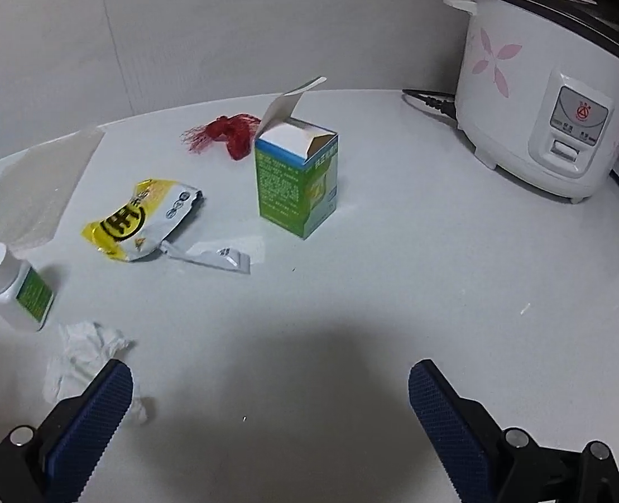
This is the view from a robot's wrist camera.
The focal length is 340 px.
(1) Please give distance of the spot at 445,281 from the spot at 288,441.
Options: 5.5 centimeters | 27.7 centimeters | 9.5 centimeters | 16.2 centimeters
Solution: 16.2 centimeters
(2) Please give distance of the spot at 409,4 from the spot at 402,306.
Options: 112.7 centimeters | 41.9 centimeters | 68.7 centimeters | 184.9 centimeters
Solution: 41.9 centimeters
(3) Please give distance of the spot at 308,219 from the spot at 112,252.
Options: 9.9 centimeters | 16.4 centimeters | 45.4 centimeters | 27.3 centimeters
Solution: 16.4 centimeters
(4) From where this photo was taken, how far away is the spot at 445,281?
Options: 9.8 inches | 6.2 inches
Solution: 9.8 inches
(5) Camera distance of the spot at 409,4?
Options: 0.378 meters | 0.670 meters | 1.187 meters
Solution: 0.378 meters
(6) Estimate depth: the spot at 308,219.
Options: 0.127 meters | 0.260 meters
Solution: 0.260 meters
